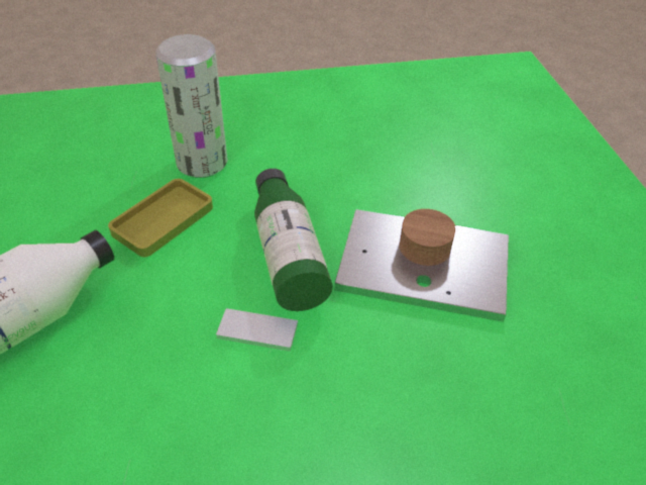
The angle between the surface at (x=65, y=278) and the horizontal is 65°.
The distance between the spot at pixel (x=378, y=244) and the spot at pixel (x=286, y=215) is 9.0 cm.
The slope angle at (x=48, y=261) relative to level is 37°.
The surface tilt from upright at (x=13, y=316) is 22°.
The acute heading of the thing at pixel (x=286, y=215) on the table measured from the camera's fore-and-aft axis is 15°.
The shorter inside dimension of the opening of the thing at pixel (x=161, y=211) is 4.6 cm.
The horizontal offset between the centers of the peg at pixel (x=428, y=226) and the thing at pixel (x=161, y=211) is 24.8 cm.
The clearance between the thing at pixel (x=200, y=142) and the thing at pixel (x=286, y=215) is 5.7 cm.
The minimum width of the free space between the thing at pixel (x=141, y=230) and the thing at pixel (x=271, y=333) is 9.9 cm.
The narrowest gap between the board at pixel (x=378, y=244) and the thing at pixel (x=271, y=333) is 4.8 cm.
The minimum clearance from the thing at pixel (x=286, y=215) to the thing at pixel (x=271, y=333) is 0.8 cm.
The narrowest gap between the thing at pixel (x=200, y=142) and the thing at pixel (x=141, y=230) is 1.4 cm.
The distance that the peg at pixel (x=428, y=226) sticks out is 2.4 cm.
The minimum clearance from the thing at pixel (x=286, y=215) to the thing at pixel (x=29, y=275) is 12.3 cm.
